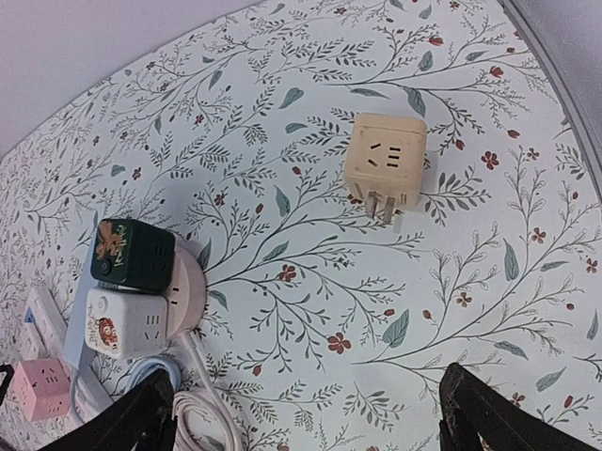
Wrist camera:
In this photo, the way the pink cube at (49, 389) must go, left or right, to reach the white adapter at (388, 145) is right.
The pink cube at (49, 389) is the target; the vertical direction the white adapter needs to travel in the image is down.
